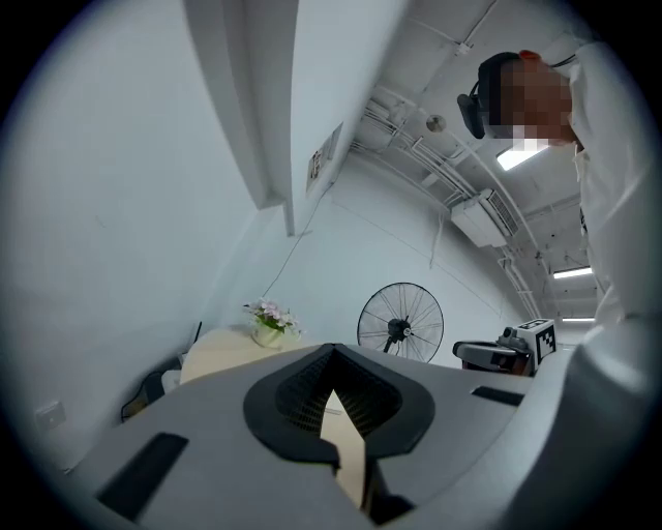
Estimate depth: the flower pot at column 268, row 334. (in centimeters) 54 centimetres.
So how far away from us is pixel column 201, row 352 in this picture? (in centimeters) 30 centimetres.
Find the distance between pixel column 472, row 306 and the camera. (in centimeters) 212 centimetres.
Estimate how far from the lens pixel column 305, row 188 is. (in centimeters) 108 centimetres.
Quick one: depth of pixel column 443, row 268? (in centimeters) 209 centimetres.
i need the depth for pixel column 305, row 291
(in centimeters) 166 centimetres.
